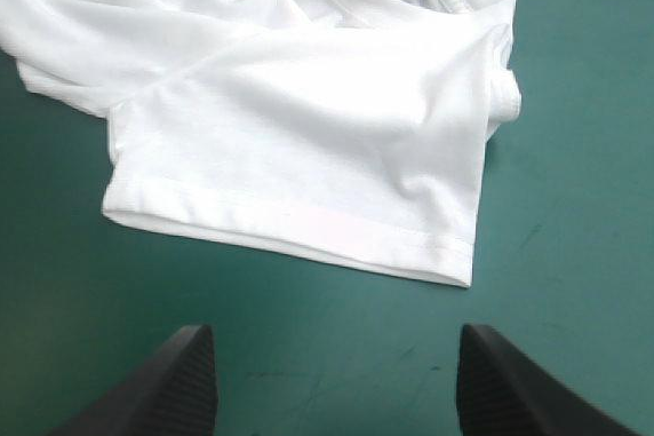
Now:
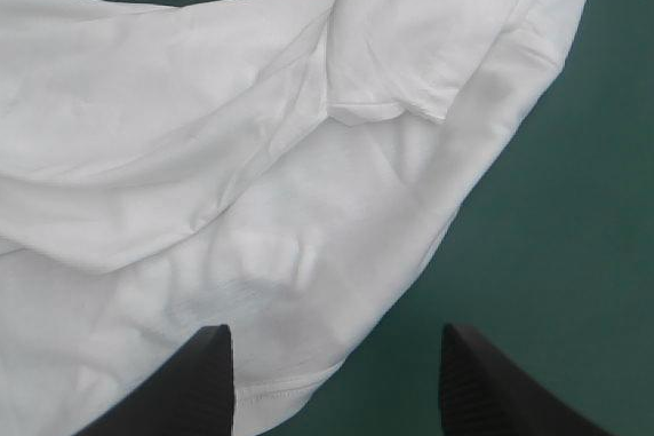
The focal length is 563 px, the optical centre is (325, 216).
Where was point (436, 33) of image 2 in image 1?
out of view
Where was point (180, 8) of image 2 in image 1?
out of view
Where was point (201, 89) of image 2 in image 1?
out of view
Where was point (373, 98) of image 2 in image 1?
out of view
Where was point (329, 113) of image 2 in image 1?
out of view
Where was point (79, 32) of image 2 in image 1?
out of view
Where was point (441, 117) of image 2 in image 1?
out of view
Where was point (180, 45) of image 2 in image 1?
out of view
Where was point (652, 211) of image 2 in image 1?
out of view
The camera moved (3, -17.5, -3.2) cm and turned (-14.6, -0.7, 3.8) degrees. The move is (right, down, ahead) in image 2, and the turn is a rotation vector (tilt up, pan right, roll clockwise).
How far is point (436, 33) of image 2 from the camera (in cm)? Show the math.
Match in image 1: out of view, so can't triangulate
Depth ≈ 28.9 cm
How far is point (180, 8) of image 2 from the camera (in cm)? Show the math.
Match in image 1: out of view, so can't triangulate
Depth ≈ 33.4 cm
